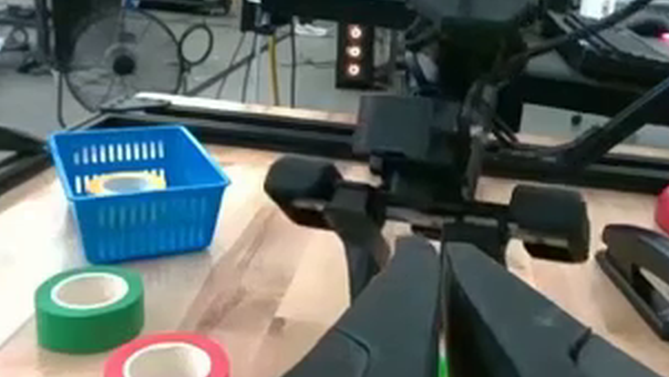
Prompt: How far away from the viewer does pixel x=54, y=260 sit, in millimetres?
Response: Around 492 mm.

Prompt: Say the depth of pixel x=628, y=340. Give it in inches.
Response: Close to 17.6 in.

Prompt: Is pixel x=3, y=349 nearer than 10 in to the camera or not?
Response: No

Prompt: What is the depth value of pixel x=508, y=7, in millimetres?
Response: 365 mm, roughly.

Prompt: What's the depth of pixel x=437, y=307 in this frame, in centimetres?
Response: The camera is 8.4 cm from pixel x=437, y=307.

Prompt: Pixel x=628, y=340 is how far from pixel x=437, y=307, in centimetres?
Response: 41.0 cm

